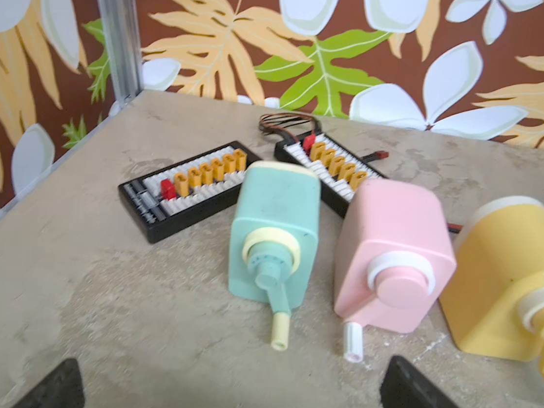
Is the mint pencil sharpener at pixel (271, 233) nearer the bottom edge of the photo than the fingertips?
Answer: no
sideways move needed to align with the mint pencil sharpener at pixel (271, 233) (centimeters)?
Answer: right by 2.0 cm
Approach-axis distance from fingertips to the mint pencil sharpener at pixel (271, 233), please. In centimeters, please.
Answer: 9.8 cm
